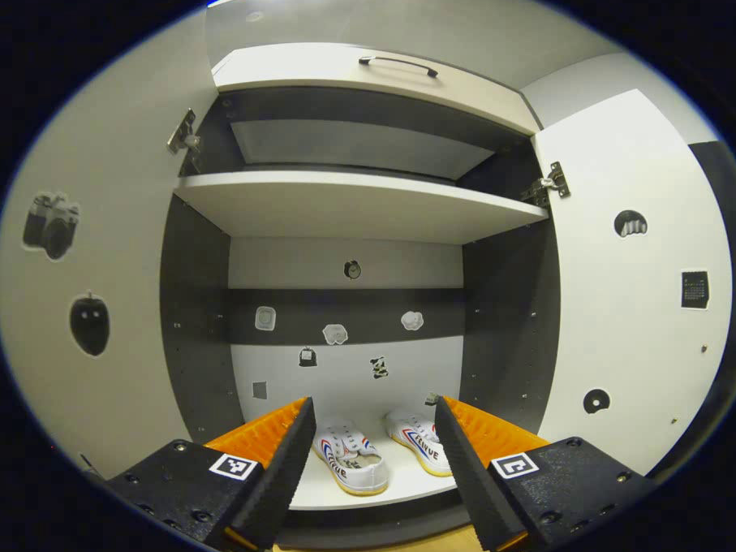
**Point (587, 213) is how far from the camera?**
Approximately 24.2 cm

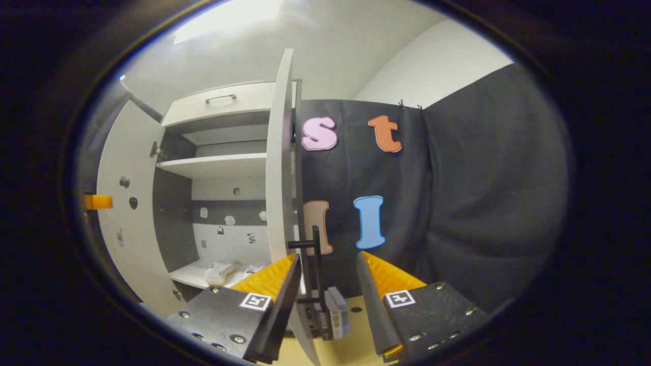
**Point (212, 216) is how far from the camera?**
Approximately 58.2 cm

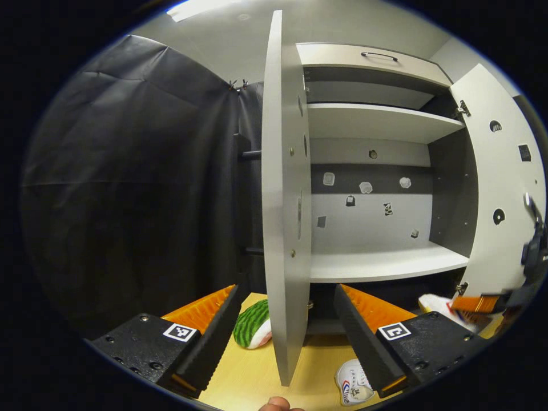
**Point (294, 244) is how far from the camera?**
Approximately 16.0 cm

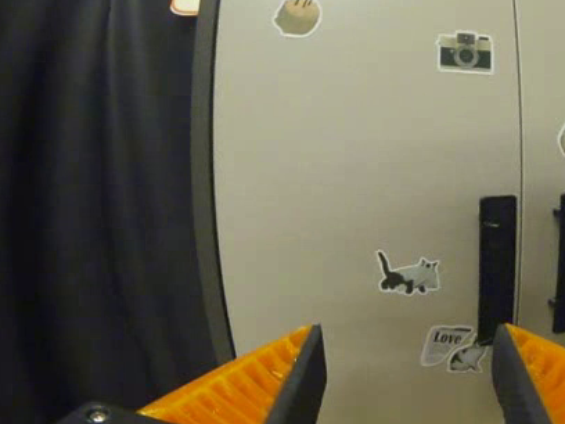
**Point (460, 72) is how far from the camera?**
Approximately 30.6 cm

